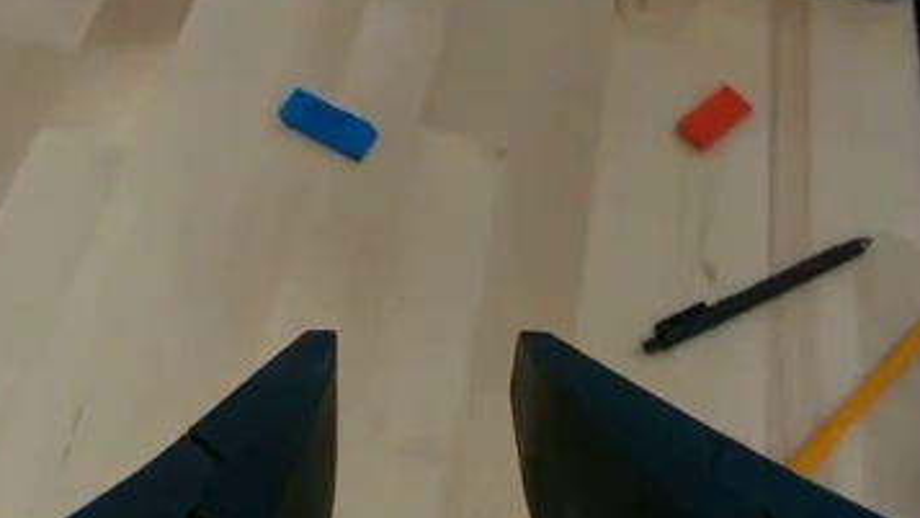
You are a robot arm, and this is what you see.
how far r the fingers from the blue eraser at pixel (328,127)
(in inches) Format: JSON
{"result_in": 13.1}
